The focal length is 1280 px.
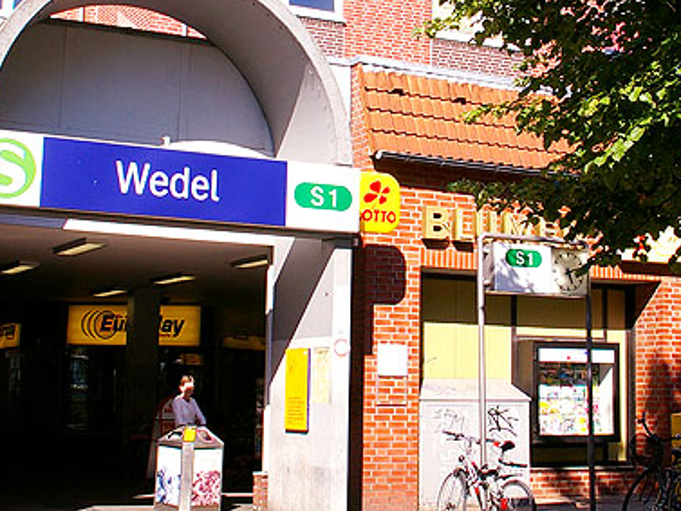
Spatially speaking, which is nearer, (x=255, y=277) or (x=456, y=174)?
(x=456, y=174)

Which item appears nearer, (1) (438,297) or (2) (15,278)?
(1) (438,297)

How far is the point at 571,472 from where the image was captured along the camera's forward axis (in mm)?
17685

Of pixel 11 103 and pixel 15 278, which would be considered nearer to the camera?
pixel 11 103

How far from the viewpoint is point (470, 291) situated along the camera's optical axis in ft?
55.8

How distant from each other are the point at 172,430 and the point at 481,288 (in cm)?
488

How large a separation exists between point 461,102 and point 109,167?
18.2 ft

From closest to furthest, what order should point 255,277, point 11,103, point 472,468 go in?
point 472,468 < point 11,103 < point 255,277

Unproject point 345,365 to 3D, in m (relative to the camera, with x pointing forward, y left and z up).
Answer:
(14.21, -0.06, -1.20)

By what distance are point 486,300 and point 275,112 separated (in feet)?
12.6

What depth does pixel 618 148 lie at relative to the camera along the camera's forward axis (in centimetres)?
695

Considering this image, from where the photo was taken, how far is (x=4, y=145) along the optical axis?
12857mm

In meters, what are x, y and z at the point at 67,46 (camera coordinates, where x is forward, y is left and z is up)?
(15.93, 3.41, 2.62)

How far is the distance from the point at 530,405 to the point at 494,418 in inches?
78.5

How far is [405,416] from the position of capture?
15.9 m

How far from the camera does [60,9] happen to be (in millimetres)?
14243

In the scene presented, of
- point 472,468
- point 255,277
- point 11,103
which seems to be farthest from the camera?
point 255,277

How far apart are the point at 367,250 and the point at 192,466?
10.9 feet

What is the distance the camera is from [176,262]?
18199mm

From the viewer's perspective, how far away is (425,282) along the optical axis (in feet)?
54.7

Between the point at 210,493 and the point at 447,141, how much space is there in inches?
208

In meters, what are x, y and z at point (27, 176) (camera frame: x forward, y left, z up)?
(12.97, 3.15, 0.81)

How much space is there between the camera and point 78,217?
13443 mm
